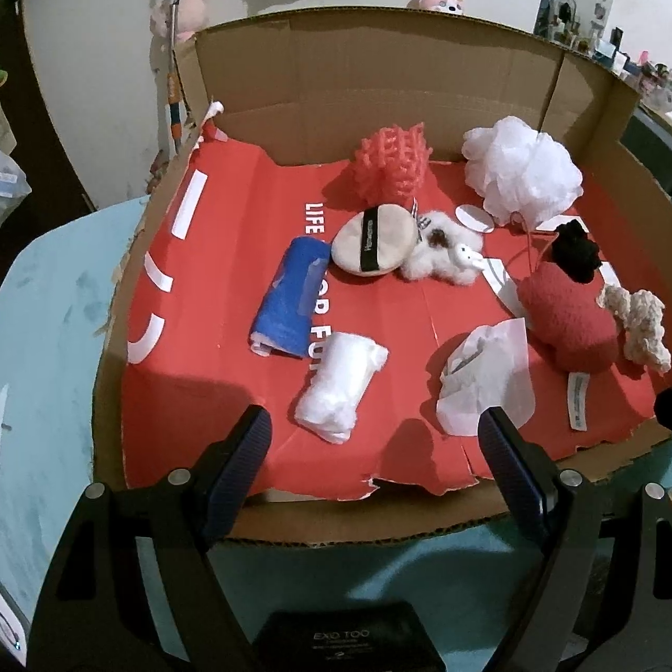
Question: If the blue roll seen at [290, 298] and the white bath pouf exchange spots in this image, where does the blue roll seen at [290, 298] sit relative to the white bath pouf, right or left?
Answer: Right.

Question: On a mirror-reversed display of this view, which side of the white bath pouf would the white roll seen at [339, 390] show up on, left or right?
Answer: Right.

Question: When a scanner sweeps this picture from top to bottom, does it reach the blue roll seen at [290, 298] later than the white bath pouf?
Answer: Yes.

